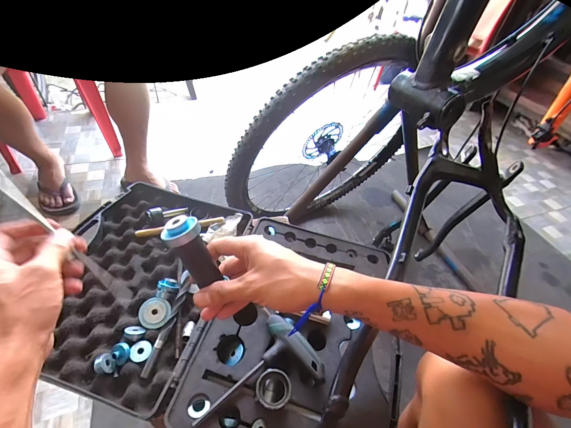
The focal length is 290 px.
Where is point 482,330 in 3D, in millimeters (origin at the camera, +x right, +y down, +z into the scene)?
(163, 97, 238)

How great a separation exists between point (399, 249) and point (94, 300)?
1.436 ft

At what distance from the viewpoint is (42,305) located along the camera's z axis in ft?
0.838

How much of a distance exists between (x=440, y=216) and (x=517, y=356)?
53.51 inches

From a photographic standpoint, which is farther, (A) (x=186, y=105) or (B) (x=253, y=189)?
(A) (x=186, y=105)

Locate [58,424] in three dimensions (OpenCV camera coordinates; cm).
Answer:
(-52.0, 48.0, 65.6)

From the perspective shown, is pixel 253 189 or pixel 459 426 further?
pixel 253 189

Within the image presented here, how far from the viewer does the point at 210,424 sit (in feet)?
1.044

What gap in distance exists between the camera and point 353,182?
1.198 meters

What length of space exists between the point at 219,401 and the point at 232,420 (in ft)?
0.082

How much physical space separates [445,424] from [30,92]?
193.4 cm

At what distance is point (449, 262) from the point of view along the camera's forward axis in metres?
1.064

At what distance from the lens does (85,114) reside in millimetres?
1544

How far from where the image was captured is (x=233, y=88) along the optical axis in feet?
6.475

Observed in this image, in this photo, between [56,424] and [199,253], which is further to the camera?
[56,424]

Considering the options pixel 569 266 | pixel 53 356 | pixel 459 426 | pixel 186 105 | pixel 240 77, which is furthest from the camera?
pixel 240 77

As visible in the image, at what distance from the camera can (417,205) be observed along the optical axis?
42.0 cm

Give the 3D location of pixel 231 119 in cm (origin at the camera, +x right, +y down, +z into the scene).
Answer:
(-31.2, -54.9, 166.6)

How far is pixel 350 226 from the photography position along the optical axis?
3.846 ft

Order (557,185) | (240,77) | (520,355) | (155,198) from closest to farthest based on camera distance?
(520,355)
(155,198)
(557,185)
(240,77)

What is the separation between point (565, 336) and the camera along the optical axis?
0.223 meters

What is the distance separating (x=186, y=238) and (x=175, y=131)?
1444 mm

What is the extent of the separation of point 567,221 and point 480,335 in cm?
158.7
